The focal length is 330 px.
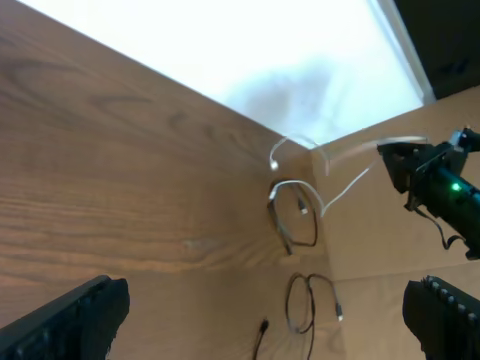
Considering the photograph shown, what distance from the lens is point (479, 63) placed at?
0.758 m

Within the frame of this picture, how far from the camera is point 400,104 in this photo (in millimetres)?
810

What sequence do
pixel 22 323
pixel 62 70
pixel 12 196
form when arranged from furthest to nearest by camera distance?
pixel 62 70
pixel 12 196
pixel 22 323

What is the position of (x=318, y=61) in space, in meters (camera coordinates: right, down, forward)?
(0.151, -0.228, 0.613)

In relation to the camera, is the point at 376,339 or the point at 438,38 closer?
the point at 438,38

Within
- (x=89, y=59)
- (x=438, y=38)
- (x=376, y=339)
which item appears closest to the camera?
(x=89, y=59)

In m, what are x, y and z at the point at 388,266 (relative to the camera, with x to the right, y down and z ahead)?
(0.393, 0.229, 0.826)

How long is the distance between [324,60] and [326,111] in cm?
20.8

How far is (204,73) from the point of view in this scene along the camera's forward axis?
613mm

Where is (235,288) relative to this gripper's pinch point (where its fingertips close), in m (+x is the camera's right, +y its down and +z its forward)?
(-0.015, 0.165, 0.503)

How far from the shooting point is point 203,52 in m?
0.559

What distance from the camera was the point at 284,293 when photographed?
0.712m

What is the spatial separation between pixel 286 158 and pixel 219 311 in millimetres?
472

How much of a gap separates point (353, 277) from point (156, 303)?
608 mm

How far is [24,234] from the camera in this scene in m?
0.369

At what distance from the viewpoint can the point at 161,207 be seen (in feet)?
1.705

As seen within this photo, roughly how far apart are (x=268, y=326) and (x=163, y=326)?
0.839ft

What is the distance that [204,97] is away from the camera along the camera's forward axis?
2.232ft

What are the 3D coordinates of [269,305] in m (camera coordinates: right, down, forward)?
(0.061, 0.256, 0.660)

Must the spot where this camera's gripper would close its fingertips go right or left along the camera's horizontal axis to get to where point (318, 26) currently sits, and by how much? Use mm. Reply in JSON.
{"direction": "right", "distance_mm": 122}

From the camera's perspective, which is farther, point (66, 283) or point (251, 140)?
point (251, 140)

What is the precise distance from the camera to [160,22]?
1.600 ft

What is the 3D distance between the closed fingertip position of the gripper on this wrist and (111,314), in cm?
4.5

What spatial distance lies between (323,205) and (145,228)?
2.048ft

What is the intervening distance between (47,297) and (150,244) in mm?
146

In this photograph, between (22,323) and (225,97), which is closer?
(22,323)

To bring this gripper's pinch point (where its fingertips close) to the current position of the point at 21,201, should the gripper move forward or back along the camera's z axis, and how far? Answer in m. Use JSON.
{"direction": "forward", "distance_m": 0.281}
